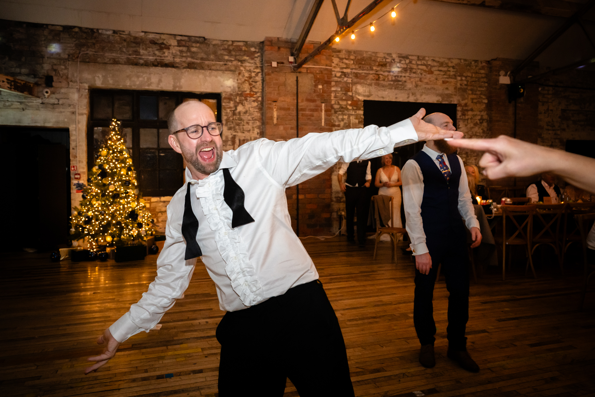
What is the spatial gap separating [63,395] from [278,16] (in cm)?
672

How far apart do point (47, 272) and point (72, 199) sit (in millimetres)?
2113

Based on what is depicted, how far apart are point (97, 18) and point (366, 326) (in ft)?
22.6

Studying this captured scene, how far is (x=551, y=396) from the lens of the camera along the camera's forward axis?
7.19ft

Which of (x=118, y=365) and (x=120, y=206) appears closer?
(x=118, y=365)

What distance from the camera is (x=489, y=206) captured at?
498cm

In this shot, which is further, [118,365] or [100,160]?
[100,160]

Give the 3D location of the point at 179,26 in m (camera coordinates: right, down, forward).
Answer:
(-2.17, -3.16, 7.16)

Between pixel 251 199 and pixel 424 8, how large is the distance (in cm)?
760

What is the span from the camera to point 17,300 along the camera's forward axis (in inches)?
160

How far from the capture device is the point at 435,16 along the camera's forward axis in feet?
25.4

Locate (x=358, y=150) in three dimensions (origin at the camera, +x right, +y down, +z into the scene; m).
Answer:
(0.19, -0.15, 1.23)

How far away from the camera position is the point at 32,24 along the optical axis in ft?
22.2

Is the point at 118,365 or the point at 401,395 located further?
the point at 118,365

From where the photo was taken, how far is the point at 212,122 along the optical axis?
149 centimetres

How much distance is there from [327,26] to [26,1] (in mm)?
5158

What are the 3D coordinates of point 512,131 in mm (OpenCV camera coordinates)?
(4968, -1547, 8992)

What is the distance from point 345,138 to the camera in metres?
1.23

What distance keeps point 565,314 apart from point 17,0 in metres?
8.66

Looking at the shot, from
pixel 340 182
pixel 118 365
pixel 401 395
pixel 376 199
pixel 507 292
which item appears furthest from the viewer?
pixel 340 182

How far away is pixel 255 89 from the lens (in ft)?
25.6

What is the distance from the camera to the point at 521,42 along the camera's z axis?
8703mm

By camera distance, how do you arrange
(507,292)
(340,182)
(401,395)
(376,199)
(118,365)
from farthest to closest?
(340,182) > (376,199) > (507,292) > (118,365) > (401,395)
